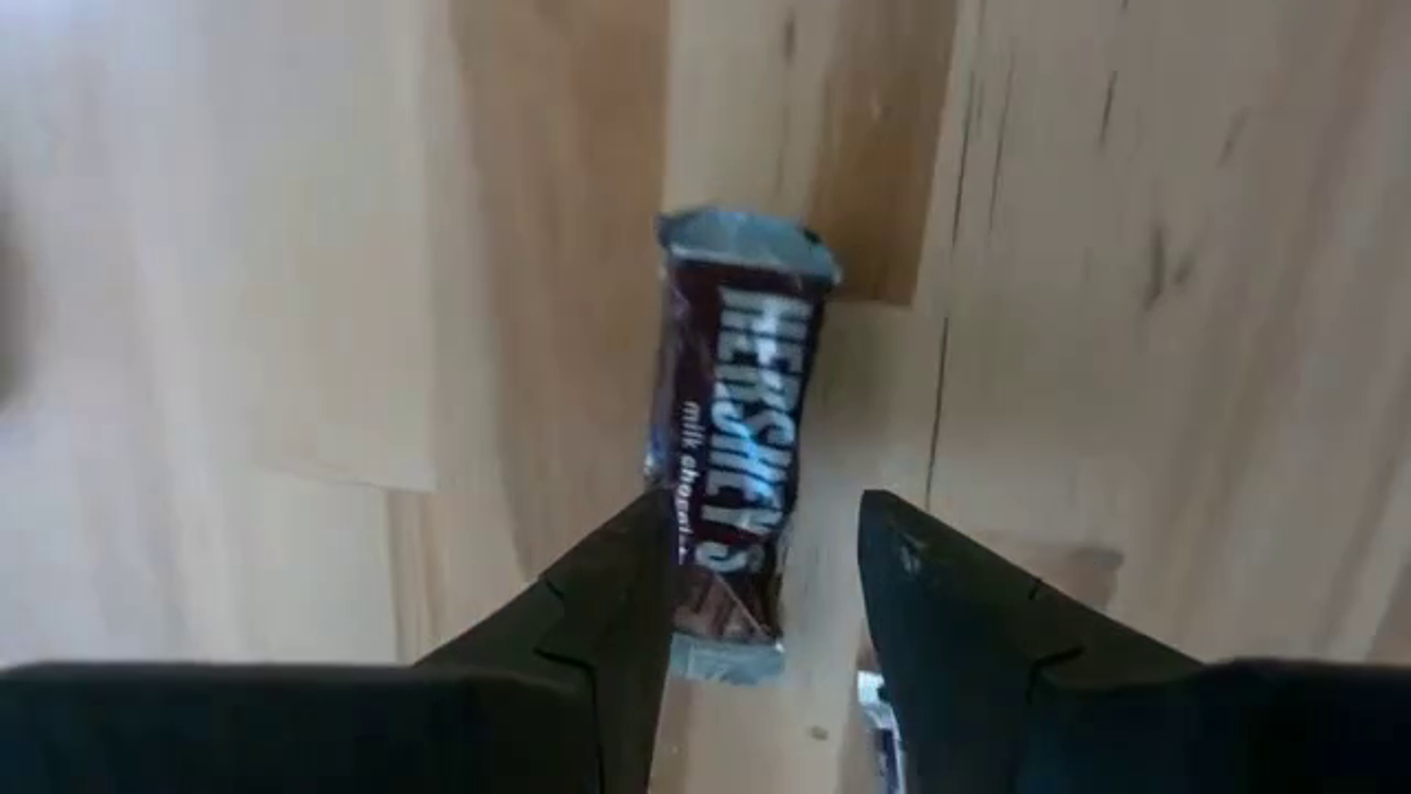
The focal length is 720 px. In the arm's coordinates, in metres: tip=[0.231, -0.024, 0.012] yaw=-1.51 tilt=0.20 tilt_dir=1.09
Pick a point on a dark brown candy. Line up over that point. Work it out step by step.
Dark brown candy: pixel (739, 451)
Spot straight below the gripper: (783, 493)
Gap right in the image ≈ -0.008 m
Gap up in the image ≈ 0.007 m
Image right, in the arm's axes = (cos(yaw), sin(yaw)) = (cos(-1.51), sin(-1.51)) = (0.061, -0.998)
Image up, in the arm's axes = (-sin(yaw), cos(yaw)) = (0.998, 0.061)
Move = gap right · image right + gap up · image up = -0.008 · (0.061, -0.998) + 0.007 · (0.998, 0.061) = (0.006, 0.008) m
Target = tip + move = (0.231, -0.024) + (0.006, 0.008) = (0.237, -0.016) m
Distance to move = √(0.006² + 0.008²) = 0.010 m
Lined up to begin with (within 0.02 m)? 0.010 < 0.02, so yes
